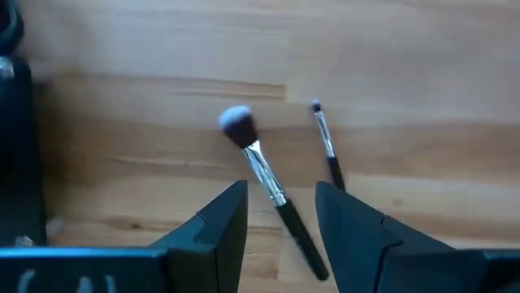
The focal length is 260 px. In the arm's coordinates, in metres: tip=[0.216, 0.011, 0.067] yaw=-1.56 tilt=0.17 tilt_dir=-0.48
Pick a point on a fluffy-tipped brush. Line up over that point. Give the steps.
Fluffy-tipped brush: at (260, 172)
Spot straight below the gripper: (269, 157)
Offset right in the image ≈ -0.006 m
Offset up in the image ≈ -0.010 m
Image right, in the arm's axes = (cos(yaw), sin(yaw)) = (cos(-1.56), sin(-1.56)) = (0.011, -1.000)
Image up, in the arm's axes = (-sin(yaw), cos(yaw)) = (1.000, 0.011)
Move = offset right × image right + offset up × image up = -0.006 × (0.011, -1.000) + (-0.010) × (1.000, 0.011) = (-0.010, 0.006) m
New position = tip + move = (0.216, 0.011) + (-0.010, 0.006) = (0.206, 0.017) m
Length of the move = √((-0.010)² + 0.006²) = 0.012 m
Lined up already (within 0.02 m)? 0.012 < 0.02, so yes
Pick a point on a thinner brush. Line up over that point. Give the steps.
Thinner brush: at (330, 152)
Spot straight below the gripper: (269, 157)
Offset right in the image ≈ 0.040 m
Offset up in the image ≈ 0.003 m
Image right, in the arm's axes = (cos(yaw), sin(yaw)) = (cos(-1.56), sin(-1.56)) = (0.011, -1.000)
Image up, in the arm's axes = (-sin(yaw), cos(yaw)) = (1.000, 0.011)
Move = offset right × image right + offset up × image up = 0.040 × (0.011, -1.000) + 0.003 × (1.000, 0.011) = (0.003, -0.040) m
New position = tip + move = (0.216, 0.011) + (0.003, -0.040) = (0.219, -0.029) m
Length of the move = √(0.003² + (-0.040)²) = 0.040 m
Lined up already (within 0.02 m)? 0.040 ≥ 0.02, so no
